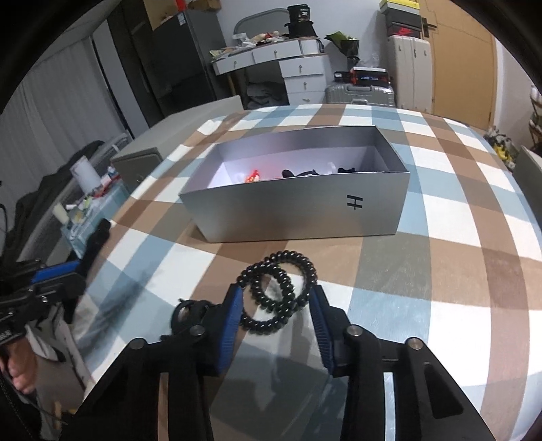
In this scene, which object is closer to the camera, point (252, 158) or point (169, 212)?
point (252, 158)

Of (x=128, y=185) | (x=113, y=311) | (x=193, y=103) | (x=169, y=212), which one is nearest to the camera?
(x=113, y=311)

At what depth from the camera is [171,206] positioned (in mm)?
276

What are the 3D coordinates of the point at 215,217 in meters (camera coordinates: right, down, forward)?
(-0.053, -0.016, 0.176)

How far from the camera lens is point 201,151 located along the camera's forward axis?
1.292 ft

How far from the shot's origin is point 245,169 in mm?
242

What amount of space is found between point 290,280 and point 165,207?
230 mm

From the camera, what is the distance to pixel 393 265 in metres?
0.146

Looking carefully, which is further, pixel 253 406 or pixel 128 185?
pixel 128 185

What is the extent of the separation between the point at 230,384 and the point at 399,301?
13.2 centimetres

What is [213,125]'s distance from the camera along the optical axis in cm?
48.9

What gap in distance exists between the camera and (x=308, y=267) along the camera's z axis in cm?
15.5

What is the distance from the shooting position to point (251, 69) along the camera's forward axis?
164.0 centimetres

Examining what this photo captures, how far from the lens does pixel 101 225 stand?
0.104 meters

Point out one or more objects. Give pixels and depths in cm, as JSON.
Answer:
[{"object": "open silver box", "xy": [305, 210], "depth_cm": 15.7}]

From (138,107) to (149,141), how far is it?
2524 mm

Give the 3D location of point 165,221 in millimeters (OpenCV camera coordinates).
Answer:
(-152, -20, 255)

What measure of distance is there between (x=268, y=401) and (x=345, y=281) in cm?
10.2
